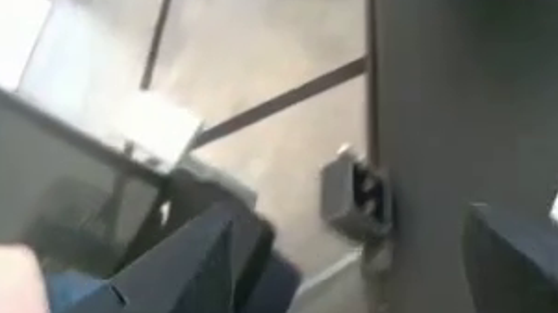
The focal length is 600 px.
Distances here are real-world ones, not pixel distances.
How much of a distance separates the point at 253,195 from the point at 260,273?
184 mm

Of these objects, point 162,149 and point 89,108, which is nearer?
point 162,149

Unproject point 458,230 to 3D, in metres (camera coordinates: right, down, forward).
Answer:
(0.117, 0.048, 0.387)

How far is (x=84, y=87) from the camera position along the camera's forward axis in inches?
127.81

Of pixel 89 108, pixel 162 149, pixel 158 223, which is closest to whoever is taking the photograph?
pixel 162 149

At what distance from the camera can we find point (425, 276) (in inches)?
15.23

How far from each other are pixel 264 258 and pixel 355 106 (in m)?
0.767

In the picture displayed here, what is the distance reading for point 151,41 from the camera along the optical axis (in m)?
2.956

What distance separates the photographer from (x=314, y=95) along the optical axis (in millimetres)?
1915

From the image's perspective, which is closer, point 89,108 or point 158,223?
point 158,223

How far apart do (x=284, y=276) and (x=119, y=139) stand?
45.3 cm

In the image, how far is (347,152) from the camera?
0.417 meters

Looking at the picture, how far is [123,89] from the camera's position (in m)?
2.897

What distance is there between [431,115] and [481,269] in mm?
367

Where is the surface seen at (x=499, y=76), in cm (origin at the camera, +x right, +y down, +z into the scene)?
(15.9, -5.7, 42.4)

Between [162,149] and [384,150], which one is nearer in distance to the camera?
[384,150]

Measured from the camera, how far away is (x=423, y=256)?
1.297 ft

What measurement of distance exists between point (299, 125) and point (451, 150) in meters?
1.475

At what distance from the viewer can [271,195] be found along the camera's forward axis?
180.9 cm

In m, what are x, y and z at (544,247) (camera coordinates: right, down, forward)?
(0.038, 0.013, 0.084)

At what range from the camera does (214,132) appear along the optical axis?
86.83 inches

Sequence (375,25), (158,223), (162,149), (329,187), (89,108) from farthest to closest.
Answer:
(89,108) > (158,223) > (162,149) > (375,25) > (329,187)

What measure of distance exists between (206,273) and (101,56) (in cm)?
342.3
